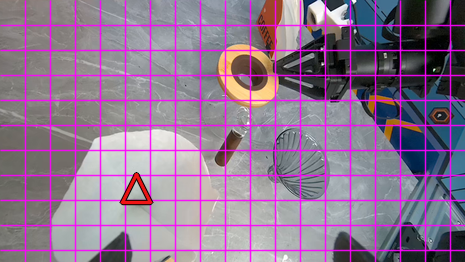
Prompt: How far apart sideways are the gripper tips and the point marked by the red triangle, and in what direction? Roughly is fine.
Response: 97 mm to the left.

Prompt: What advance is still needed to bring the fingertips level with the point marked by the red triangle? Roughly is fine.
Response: Close to 103 mm.

